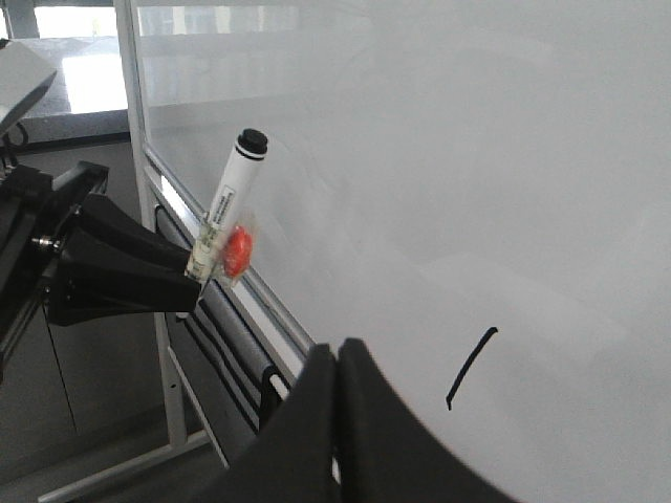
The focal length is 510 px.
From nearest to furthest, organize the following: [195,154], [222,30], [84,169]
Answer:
1. [84,169]
2. [222,30]
3. [195,154]

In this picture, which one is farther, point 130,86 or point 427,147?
point 130,86

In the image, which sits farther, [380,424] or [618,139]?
[618,139]

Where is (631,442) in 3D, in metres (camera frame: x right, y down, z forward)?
(0.109, 0.076, 0.194)

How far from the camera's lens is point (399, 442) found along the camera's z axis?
0.241ft

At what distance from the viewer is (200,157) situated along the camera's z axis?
0.569 meters

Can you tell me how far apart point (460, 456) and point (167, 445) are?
1141 millimetres

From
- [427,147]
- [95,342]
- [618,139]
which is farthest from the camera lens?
[95,342]

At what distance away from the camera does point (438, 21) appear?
0.762ft

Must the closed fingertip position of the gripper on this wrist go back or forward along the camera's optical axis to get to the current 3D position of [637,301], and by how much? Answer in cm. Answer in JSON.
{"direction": "forward", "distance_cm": 6.3}

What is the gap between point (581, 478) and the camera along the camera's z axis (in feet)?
0.715

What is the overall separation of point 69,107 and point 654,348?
2.950ft

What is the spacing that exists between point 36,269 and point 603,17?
0.265 m

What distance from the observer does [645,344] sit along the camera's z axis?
181 millimetres

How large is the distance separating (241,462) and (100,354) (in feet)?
3.792

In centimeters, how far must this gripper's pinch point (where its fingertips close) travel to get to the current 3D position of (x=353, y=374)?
2.4

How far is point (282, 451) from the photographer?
72mm

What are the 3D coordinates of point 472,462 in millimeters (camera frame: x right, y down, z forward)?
(72, 120, 280)

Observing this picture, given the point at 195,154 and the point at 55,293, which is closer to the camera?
the point at 55,293

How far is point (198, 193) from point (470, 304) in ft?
1.418

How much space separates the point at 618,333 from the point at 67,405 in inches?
48.29

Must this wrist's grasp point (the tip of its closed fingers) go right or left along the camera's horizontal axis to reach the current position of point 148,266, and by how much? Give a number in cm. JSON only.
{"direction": "left", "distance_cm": 10.5}

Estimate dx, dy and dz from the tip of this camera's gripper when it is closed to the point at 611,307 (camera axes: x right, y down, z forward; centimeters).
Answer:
(9.9, -0.7, 7.2)

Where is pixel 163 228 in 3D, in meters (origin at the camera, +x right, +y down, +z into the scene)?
(-0.280, -0.018, 0.814)

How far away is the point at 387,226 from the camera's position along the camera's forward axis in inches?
11.73

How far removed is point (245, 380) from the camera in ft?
1.962

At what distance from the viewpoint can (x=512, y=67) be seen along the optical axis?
0.204m
